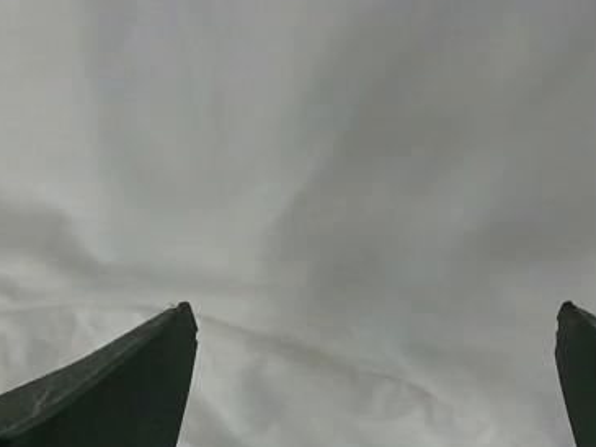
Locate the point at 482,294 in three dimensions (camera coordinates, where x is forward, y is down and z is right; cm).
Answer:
(19.4, 2.2, 5.8)

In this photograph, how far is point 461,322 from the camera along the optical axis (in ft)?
0.653

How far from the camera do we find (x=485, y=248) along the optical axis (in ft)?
0.615

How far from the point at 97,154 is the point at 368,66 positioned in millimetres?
78

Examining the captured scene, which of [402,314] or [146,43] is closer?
[146,43]

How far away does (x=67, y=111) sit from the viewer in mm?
179

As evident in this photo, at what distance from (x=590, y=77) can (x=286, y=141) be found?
0.084 metres

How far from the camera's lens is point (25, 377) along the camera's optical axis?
218 millimetres

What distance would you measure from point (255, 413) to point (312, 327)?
0.132 feet

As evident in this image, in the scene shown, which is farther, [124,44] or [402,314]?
[402,314]

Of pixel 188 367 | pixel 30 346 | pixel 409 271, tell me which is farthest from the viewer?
pixel 30 346

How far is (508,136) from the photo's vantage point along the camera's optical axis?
0.172 meters

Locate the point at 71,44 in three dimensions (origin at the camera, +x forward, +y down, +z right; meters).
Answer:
(0.171, -0.045, -0.057)

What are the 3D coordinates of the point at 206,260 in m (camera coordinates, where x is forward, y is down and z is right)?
(0.195, 0.011, -0.027)

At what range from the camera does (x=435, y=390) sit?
21.1 centimetres

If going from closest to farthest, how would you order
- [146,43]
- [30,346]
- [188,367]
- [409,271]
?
[188,367]
[146,43]
[409,271]
[30,346]

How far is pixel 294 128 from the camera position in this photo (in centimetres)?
17.6

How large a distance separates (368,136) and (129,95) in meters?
0.064

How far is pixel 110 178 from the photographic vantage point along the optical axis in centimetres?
18.6

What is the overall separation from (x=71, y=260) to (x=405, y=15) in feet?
0.392

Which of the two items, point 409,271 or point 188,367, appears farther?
point 409,271

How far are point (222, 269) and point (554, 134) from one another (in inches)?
4.11

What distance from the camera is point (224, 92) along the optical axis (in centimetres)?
17.3
